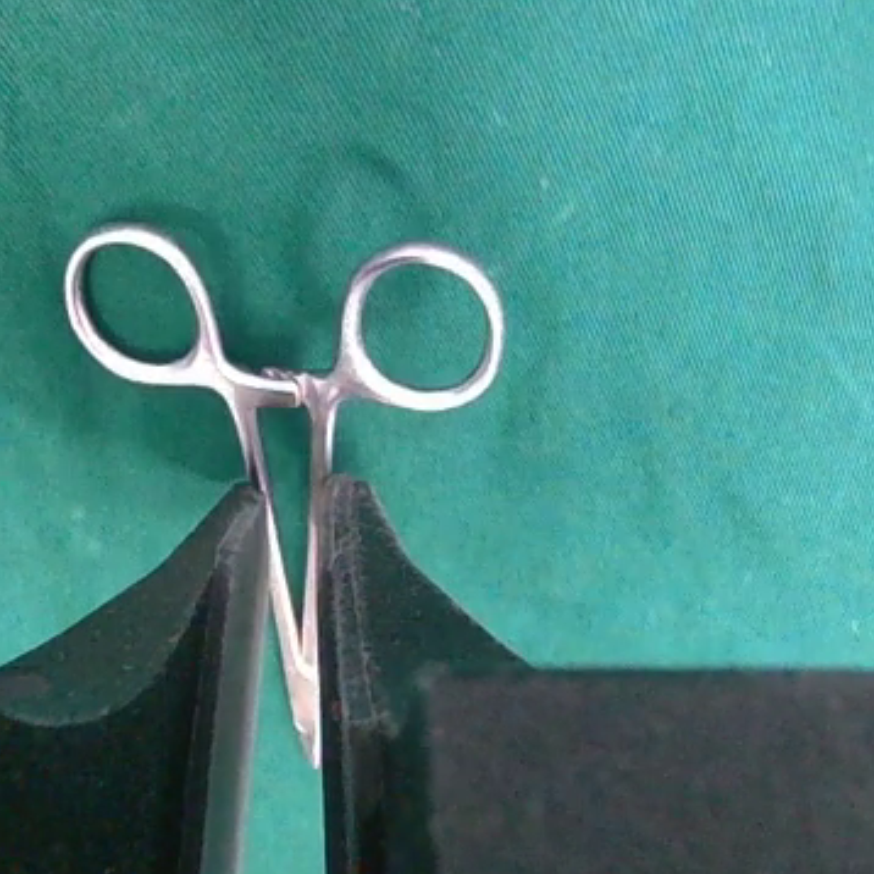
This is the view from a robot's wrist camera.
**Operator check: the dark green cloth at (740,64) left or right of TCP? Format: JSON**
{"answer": "right"}

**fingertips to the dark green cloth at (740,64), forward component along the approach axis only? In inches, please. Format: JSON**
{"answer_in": 1.3}

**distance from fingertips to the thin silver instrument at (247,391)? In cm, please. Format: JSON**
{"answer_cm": 1.9}

